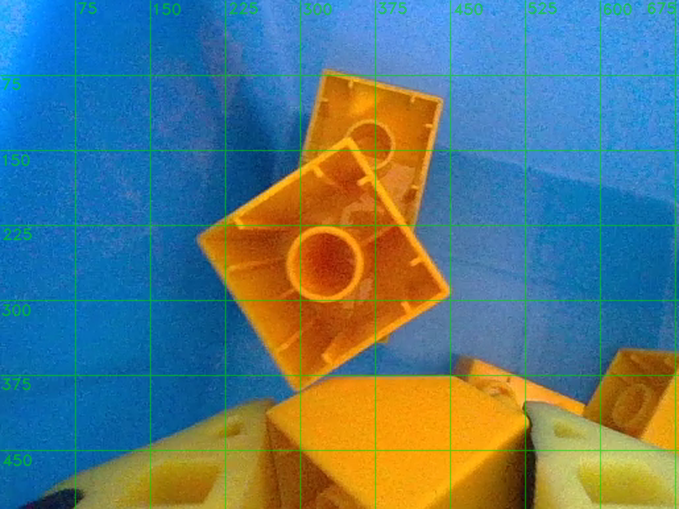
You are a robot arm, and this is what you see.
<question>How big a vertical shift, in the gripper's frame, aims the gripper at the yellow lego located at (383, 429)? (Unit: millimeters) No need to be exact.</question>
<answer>up 13 millimeters</answer>
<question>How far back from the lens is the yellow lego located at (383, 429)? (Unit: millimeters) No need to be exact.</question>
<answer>78 millimeters</answer>
